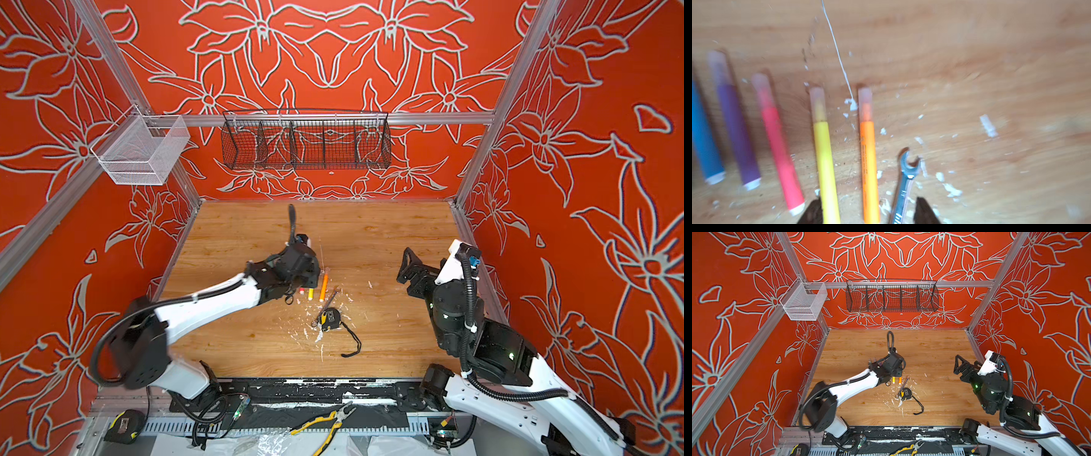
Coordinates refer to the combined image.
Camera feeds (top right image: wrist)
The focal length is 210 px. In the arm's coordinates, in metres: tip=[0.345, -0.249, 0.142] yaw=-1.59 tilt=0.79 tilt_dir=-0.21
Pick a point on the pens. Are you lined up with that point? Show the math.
Pens: pixel (738, 132)
Spot straight below the gripper: (839, 184)
Gap right in the picture ≈ -0.099 m
Gap up in the picture ≈ 0.047 m
Picture right, in the arm's axes = (cos(yaw), sin(yaw)) = (cos(-1.59), sin(-1.59)) = (-0.019, -1.000)
Picture up, in the arm's axes = (-sin(yaw), cos(yaw)) = (1.000, -0.019)
Move = gap right × picture right + gap up × picture up = -0.099 × (-0.019, -1.000) + 0.047 × (1.000, -0.019) = (0.049, 0.098) m
Goal = tip + move = (0.345, -0.249) + (0.049, 0.098) = (0.394, -0.151) m
Distance to move = √(0.049² + 0.098²) = 0.110 m
Lined up (within 0.02 m)? 0.110 ≥ 0.02, so no
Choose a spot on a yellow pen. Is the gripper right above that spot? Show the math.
Yellow pen: pixel (826, 170)
Spot straight below the gripper: (839, 184)
Gap right in the picture ≈ -0.013 m
Gap up in the picture ≈ 0.013 m
Picture right, in the arm's axes = (cos(yaw), sin(yaw)) = (cos(-1.59), sin(-1.59)) = (-0.019, -1.000)
Picture up, in the arm's axes = (-sin(yaw), cos(yaw)) = (1.000, -0.019)
Move = gap right × picture right + gap up × picture up = -0.013 × (-0.019, -1.000) + 0.013 × (1.000, -0.019) = (0.013, 0.013) m
Goal = tip + move = (0.345, -0.249) + (0.013, 0.013) = (0.358, -0.236) m
Distance to move = √(0.013² + 0.013²) = 0.018 m
Lined up (within 0.02 m)? 0.018 < 0.02, so yes
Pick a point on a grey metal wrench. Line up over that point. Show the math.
Grey metal wrench: pixel (902, 195)
Spot straight below the gripper: (839, 184)
Gap right in the picture ≈ 0.066 m
Gap up in the picture ≈ -0.012 m
Picture right, in the arm's axes = (cos(yaw), sin(yaw)) = (cos(-1.59), sin(-1.59)) = (-0.019, -1.000)
Picture up, in the arm's axes = (-sin(yaw), cos(yaw)) = (1.000, -0.019)
Move = gap right × picture right + gap up × picture up = 0.066 × (-0.019, -1.000) + (-0.012) × (1.000, -0.019) = (-0.013, -0.066) m
Goal = tip + move = (0.345, -0.249) + (-0.013, -0.066) = (0.332, -0.315) m
Distance to move = √((-0.013)² + (-0.066)²) = 0.067 m
Lined up to begin with (within 0.02 m)? 0.067 ≥ 0.02, so no
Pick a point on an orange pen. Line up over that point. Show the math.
Orange pen: pixel (869, 170)
Spot straight below the gripper: (839, 184)
Gap right in the picture ≈ 0.031 m
Gap up in the picture ≈ 0.013 m
Picture right, in the arm's axes = (cos(yaw), sin(yaw)) = (cos(-1.59), sin(-1.59)) = (-0.019, -1.000)
Picture up, in the arm's axes = (-sin(yaw), cos(yaw)) = (1.000, -0.019)
Move = gap right × picture right + gap up × picture up = 0.031 × (-0.019, -1.000) + 0.013 × (1.000, -0.019) = (0.012, -0.031) m
Goal = tip + move = (0.345, -0.249) + (0.012, -0.031) = (0.357, -0.280) m
Distance to move = √(0.012² + (-0.031)²) = 0.033 m
Lined up to begin with (within 0.02 m)? 0.033 ≥ 0.02, so no
